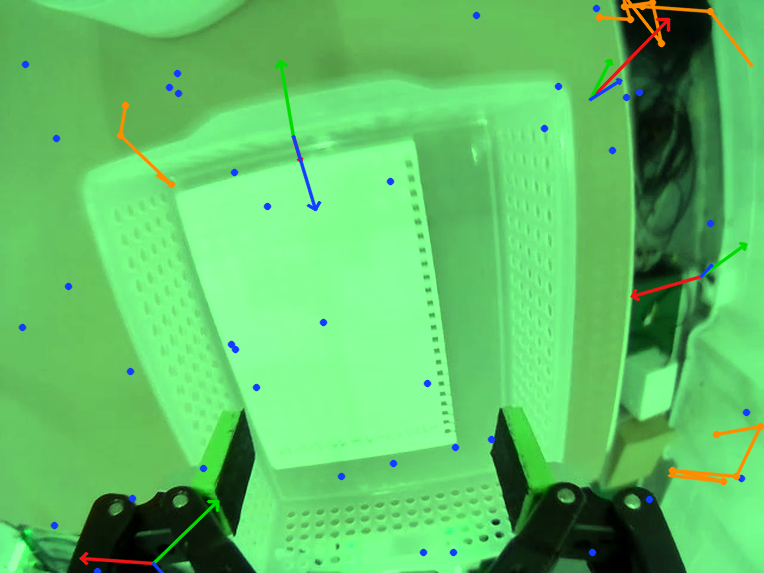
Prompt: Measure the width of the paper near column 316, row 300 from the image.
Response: 13.9 centimeters

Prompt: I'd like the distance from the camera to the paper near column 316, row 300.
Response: 26.0 centimeters

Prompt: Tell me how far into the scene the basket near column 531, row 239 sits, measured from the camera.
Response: 21.6 centimeters

